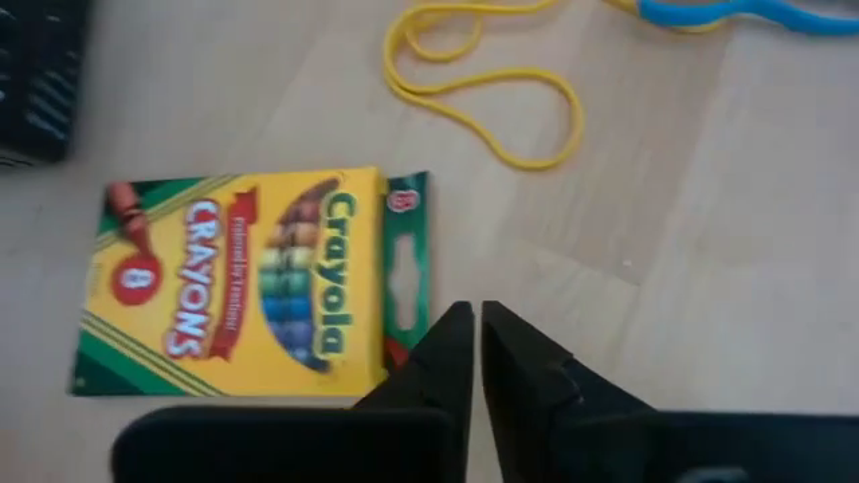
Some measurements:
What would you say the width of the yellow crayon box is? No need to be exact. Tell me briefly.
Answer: Around 3 inches, I'd say.
